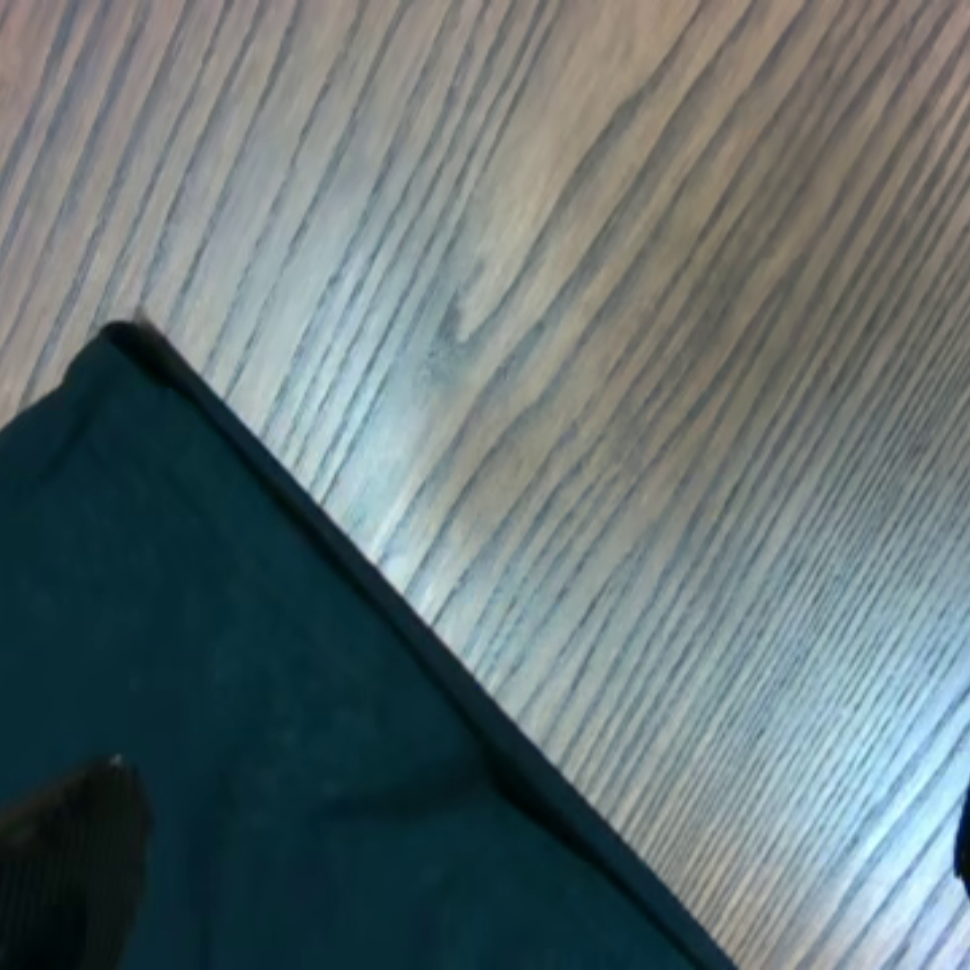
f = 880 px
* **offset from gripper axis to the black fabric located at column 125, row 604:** 0.11m to the left and 0.06m down
